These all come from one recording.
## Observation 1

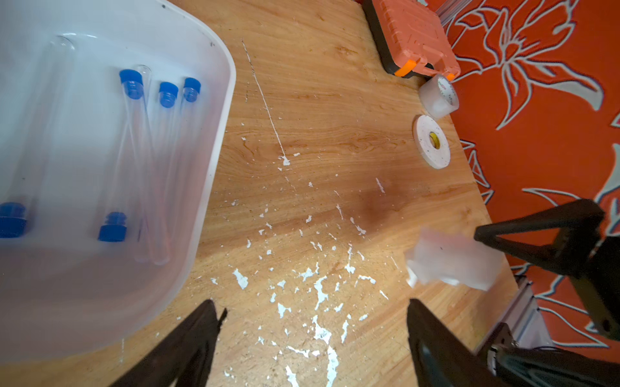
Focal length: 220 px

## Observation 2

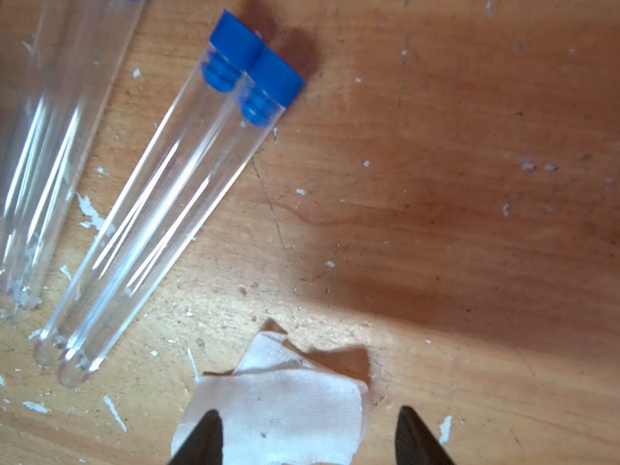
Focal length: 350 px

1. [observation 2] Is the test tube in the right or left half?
Left
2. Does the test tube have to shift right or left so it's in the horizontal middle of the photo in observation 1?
Right
